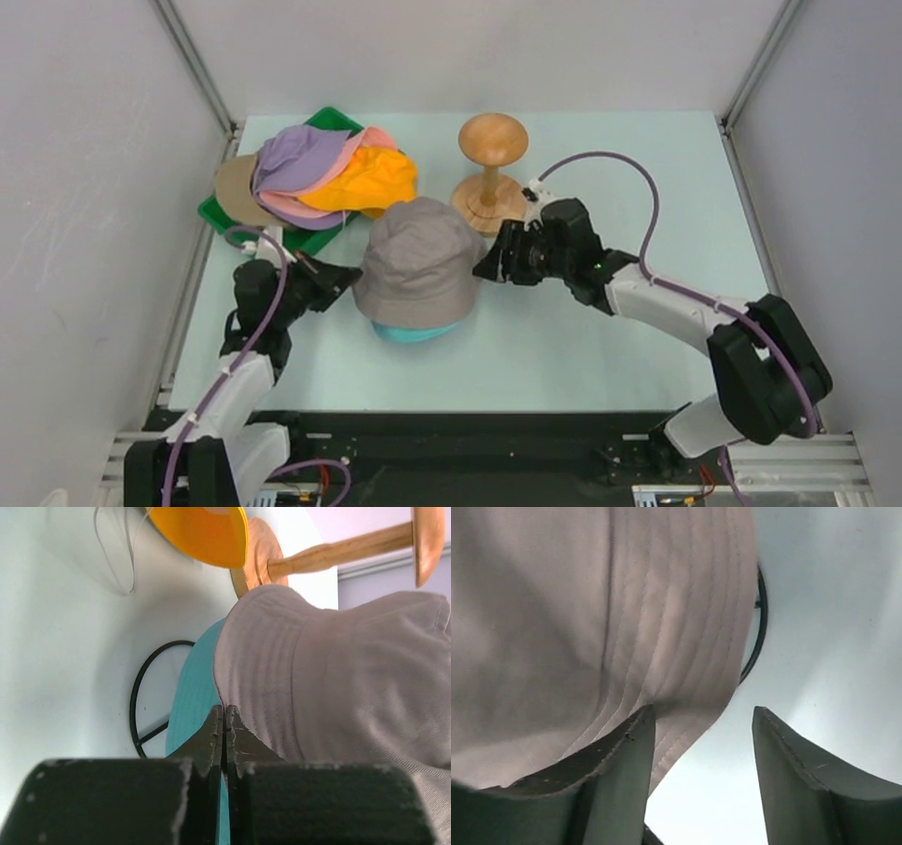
Do I correct left or right to get aligned with the grey brim @ <544, 585>?
=> left
